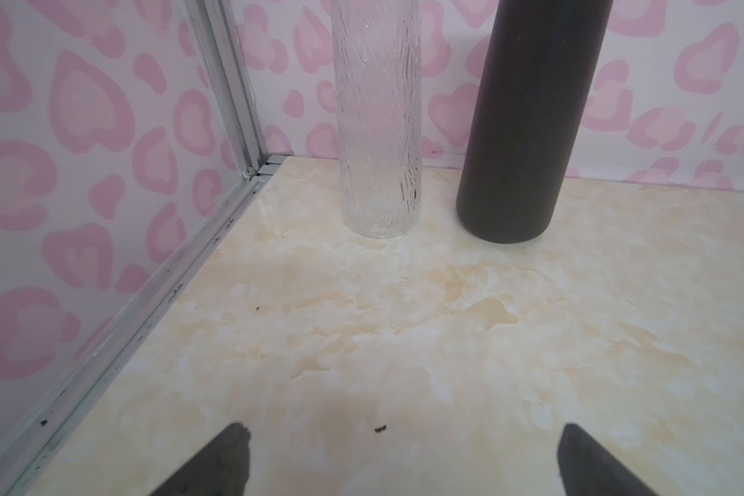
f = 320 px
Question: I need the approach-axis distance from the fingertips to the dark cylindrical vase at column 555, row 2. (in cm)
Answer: 19.2 centimetres

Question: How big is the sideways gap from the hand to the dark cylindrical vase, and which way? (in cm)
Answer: right 10.3 centimetres

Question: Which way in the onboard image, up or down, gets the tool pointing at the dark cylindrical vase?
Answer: up

